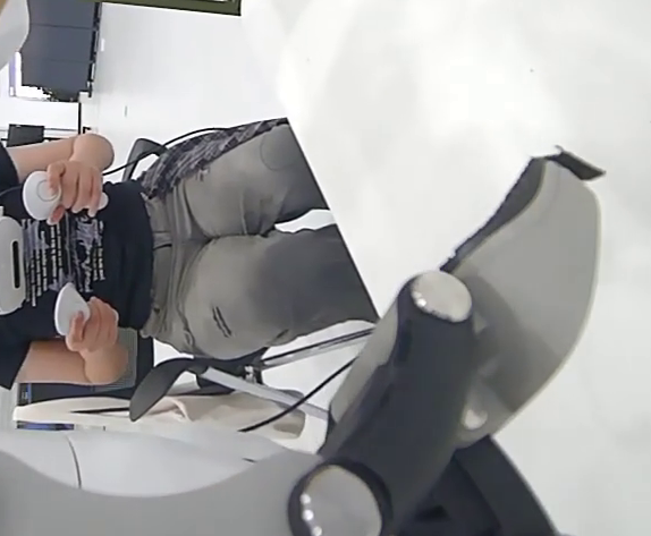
- Could you estimate how far the spot at pixel <135, 234> is from the camera, in mm? Reply in plain English.
- The spot at pixel <135, 234> sits 874 millimetres from the camera.
- Depth to the spot at pixel <86, 321>, please. (in mm) Reply in plain English.
- The camera is separated from the spot at pixel <86, 321> by 841 millimetres.
- Which one is farther, camera-wise: the spot at pixel <482, 449> or the spot at pixel <634, 355>? Reply in plain English.
- Seen from the camera, of the spot at pixel <482, 449> and the spot at pixel <634, 355> the further one is the spot at pixel <634, 355>.
- how far away is the spot at pixel <386, 1> from the camera in this shot
(in mm) Reply in plain English.
- The depth of the spot at pixel <386, 1> is 355 millimetres.
- Between the spot at pixel <378, 52> and the spot at pixel <149, 232>, how much farther out is the latter, in mm? Reply in plain English.
- Relative to the camera, the spot at pixel <149, 232> is deeper than the spot at pixel <378, 52> by 514 millimetres.
- The spot at pixel <482, 449> and the spot at pixel <86, 321>: distance, in mm? Reply in plain English.
- The straight-line distance between the spot at pixel <482, 449> and the spot at pixel <86, 321> is 847 millimetres.
- What is the distance between the spot at pixel <149, 232> and the spot at pixel <386, 1>, measured point to point, in mm? Reply in plain English.
- The segment joining the spot at pixel <149, 232> and the spot at pixel <386, 1> has a length of 642 millimetres.
